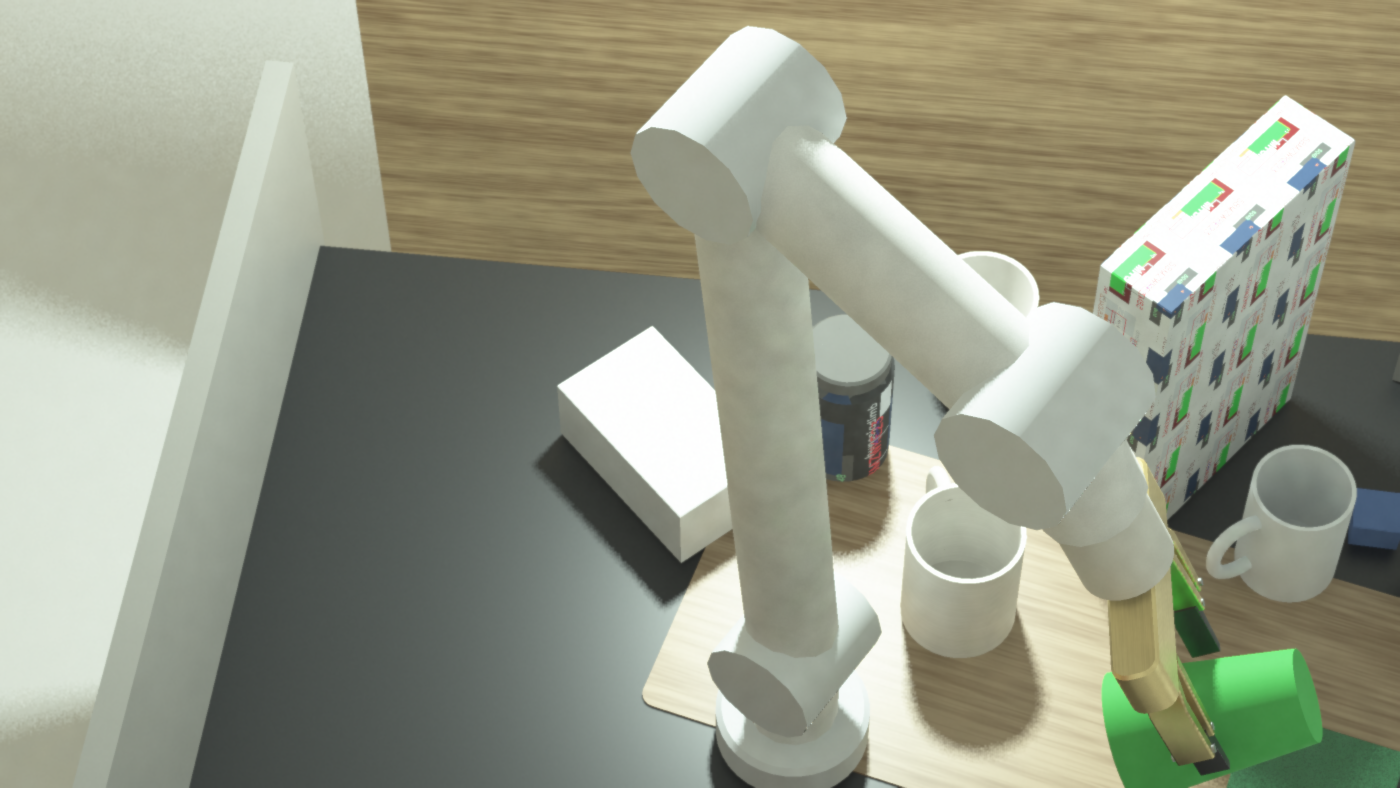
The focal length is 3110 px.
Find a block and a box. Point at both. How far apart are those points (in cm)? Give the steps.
Block: at (1375, 519), depth: about 217.9 cm
Box: at (652, 439), depth: about 217.7 cm
Gap in the image plane: about 51.0 cm
Depth gap = 217.9 - 217.7 = 0.2 cm
Straight-line distance = sqrt(gap in the image plane^2 + depth gap^2) = sqrt(51.0^2 + 0.2^2) = 51.0 cm
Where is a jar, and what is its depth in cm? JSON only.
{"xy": [852, 398], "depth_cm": 214.1}
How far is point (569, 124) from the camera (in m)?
2.602
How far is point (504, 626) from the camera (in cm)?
216.0
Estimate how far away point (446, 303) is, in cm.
232.5
